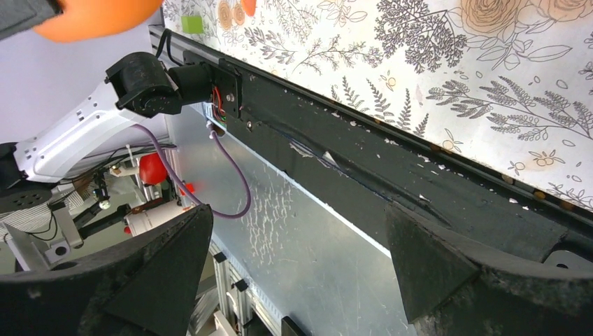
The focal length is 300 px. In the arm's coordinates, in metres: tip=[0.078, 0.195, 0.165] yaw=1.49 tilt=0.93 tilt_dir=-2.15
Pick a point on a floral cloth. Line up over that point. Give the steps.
Floral cloth: at (466, 71)
Going straight down, the gripper lands at: (452, 132)
Gap right in the image ≈ 0.000 m
Gap up in the image ≈ 0.046 m
Image right, in the arm's axes = (cos(yaw), sin(yaw)) = (cos(1.49), sin(1.49)) = (0.081, 0.997)
Image up, in the arm's axes = (-sin(yaw), cos(yaw)) = (-0.997, 0.081)
Move = gap right · image right + gap up · image up = 0.000 · (0.081, 0.997) + 0.046 · (-0.997, 0.081) = (-0.046, 0.004) m
New position = tip + move = (0.078, 0.195) + (-0.046, 0.004) = (0.032, 0.199) m
Distance to move = √((-0.046)² + 0.004²) = 0.046 m
Lined up before moving (within 0.02 m)? 0.046 ≥ 0.02, so no
